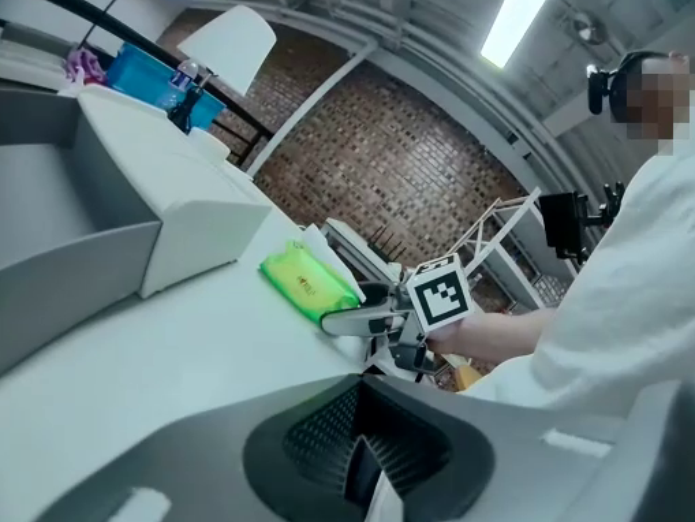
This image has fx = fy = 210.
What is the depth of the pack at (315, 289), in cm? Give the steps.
Actual size: about 11.3 cm
Edges: (275, 253), (339, 311)
Apparent size = sqrt((339 - 275)^2 + (311 - 253)^2) = 86 px
Distance = focal length * actual size / apparent size = 210 * 11.3 / 86 = 27.6 cm
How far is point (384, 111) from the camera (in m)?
1.819
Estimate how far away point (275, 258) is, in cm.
26.0
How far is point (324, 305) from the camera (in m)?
0.261
